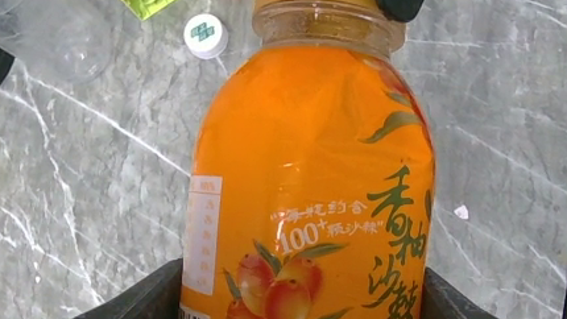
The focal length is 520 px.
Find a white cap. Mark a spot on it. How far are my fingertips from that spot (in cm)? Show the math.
Where the fingertips would meet: pixel (303, 277), depth: about 14.9 cm
White cap: pixel (205, 34), depth: about 36.9 cm
Forward = object depth - fingertip depth = 36.9 - 14.9 = 22.0 cm
Right of the fingertips: about -7.9 cm
Down from the fingertips: about -14.7 cm
Distance = sqrt(forward^2 + right^2 + down^2) = sqrt(22.0^2 + (-7.9)^2 + (-14.7)^2) = 27.6 cm
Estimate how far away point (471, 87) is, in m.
0.351
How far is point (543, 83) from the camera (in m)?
0.345
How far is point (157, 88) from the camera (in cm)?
38.1
